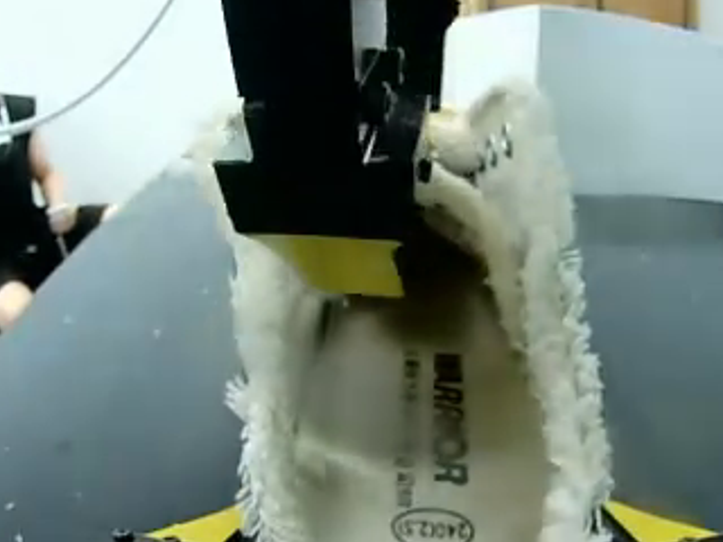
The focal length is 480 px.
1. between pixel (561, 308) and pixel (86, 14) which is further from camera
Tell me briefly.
Pixel (86, 14) is deeper.
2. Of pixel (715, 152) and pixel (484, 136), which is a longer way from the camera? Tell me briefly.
Pixel (715, 152).
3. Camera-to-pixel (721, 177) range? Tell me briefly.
It's 312 millimetres away.
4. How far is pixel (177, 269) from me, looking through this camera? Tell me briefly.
278 millimetres, roughly.
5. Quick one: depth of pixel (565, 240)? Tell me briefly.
It's 92 millimetres away.
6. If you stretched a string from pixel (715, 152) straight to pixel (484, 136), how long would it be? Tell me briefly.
They're about 317 millimetres apart.
